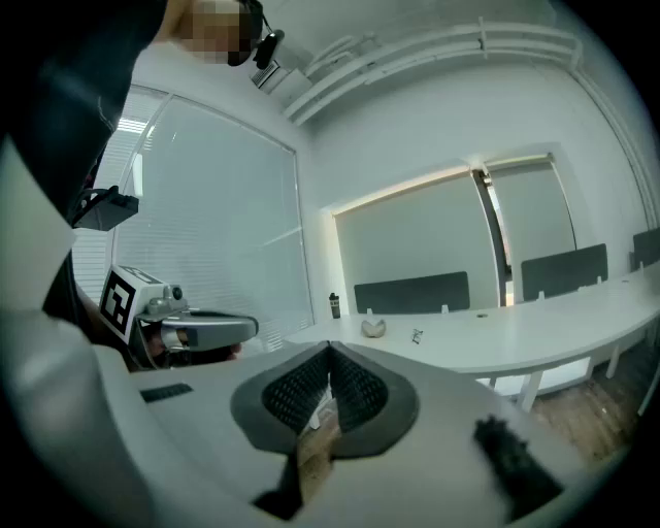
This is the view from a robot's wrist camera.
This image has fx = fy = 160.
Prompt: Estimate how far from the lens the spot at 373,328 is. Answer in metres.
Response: About 0.758 m.

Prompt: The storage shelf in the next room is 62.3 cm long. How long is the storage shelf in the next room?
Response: The storage shelf in the next room is 62.3 cm long.

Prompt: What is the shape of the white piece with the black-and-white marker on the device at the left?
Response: It is boxy, like a cube with flat square faces.

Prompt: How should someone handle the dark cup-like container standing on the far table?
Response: Grip it gently around its sides and keep it upright in case there is liquid inside.

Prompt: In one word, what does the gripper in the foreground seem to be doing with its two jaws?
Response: Gripping

